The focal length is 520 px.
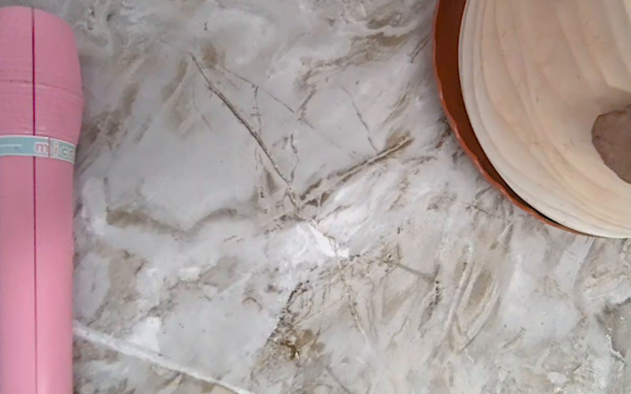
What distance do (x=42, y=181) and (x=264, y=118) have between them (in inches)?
4.66

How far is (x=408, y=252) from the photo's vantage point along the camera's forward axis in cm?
31.1

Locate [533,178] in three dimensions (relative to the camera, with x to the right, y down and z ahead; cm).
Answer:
(11.4, -0.8, 26.1)

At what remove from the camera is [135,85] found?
12.34 inches

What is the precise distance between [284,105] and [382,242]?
9.7 centimetres

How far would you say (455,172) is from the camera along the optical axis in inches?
12.60

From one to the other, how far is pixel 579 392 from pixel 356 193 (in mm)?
183

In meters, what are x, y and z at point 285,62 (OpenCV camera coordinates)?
(-0.017, -0.075, 0.322)

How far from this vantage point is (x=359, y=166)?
1.038 ft

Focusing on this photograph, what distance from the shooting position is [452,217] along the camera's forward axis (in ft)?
1.04

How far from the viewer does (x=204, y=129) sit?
0.31m

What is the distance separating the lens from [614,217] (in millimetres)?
238

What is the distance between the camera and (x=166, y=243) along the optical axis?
0.991 feet

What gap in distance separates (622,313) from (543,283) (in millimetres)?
58

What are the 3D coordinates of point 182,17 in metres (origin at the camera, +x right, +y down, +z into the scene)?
(-0.076, -0.097, 0.321)

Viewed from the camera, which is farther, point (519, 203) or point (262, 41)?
point (262, 41)

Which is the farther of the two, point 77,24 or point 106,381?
point 77,24

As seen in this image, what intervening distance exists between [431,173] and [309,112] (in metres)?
0.08

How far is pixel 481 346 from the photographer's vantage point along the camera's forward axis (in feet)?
1.00

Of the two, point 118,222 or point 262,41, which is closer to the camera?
point 118,222

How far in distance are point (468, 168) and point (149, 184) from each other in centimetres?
19.0
